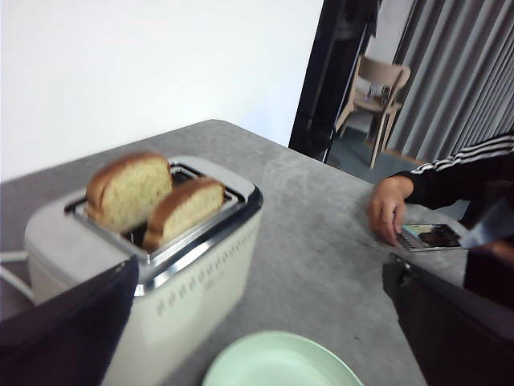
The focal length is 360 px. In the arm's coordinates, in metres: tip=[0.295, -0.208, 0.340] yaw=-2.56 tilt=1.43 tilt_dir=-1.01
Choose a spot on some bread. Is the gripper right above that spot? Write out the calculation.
Bread: at (128, 190)
Spot straight below the gripper: below the picture
Error right in the picture: about -0.127 m
Error up in the picture: about 0.243 m
Picture right, in the arm's axes = (cos(yaw), sin(yaw)) = (cos(-2.56), sin(-2.56)) = (-0.836, -0.549)
Picture up, in the arm's axes = (-sin(yaw), cos(yaw)) = (0.549, -0.836)
Move = error right * picture right + error up * picture up = -0.127 * (-0.836, -0.549) + 0.243 * (0.549, -0.836) = (0.240, -0.133) m
New position = tip + move = (0.295, -0.208) + (0.240, -0.133) = (0.535, -0.341) m
Length of the move = sqrt(0.240^2 + (-0.133)^2) = 0.274 m
Lined up (within 0.02 m)? 0.274 >= 0.02, so no
